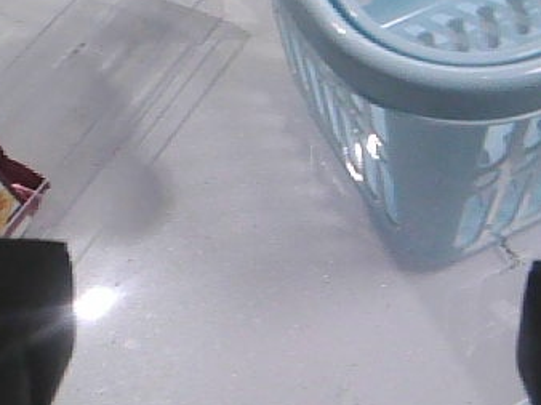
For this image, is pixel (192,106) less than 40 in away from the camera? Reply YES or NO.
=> YES
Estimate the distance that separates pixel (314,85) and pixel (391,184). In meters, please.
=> Roughly 0.083 m.
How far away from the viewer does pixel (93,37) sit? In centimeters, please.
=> It's about 52.7 cm away.
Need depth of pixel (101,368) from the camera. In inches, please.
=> It's about 15.8 in away.
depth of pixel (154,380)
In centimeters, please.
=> About 39.6 cm.
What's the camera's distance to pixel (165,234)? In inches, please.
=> It's 17.2 in away.
